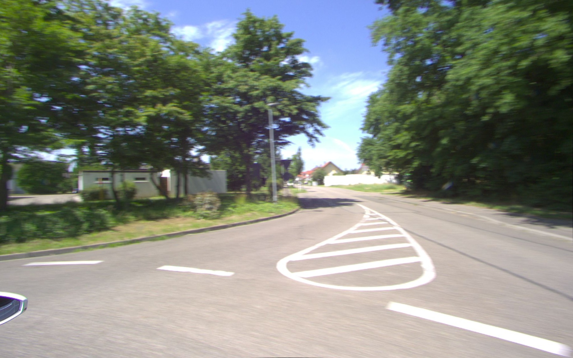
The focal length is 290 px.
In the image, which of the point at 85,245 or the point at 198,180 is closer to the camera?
the point at 85,245

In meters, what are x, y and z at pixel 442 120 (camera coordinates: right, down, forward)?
(8.60, -3.41, 16.23)

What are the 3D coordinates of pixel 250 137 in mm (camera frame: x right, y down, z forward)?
(-2369, -2978, 19199)

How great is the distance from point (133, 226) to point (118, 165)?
4.05m

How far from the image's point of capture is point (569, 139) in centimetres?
1270

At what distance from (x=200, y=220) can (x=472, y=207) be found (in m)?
12.7

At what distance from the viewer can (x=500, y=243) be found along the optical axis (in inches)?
278

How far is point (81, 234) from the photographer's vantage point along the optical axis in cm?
804

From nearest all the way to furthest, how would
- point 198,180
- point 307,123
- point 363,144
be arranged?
point 307,123
point 198,180
point 363,144

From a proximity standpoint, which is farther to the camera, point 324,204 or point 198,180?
point 198,180

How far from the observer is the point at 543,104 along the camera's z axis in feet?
40.5

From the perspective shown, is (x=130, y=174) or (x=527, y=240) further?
(x=130, y=174)

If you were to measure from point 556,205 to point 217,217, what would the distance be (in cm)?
1345

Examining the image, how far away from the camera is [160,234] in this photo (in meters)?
8.39

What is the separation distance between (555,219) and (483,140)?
5.93 metres

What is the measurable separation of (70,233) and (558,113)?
17.3 meters

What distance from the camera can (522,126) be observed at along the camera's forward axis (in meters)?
13.5

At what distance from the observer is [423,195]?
75.8 feet

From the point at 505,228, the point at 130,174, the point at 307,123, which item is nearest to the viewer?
the point at 505,228

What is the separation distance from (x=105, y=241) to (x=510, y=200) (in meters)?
17.9

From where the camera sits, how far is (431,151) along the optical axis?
19389mm

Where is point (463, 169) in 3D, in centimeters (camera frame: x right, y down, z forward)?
(973, -77, 1615)

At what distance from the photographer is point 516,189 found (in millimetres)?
15194
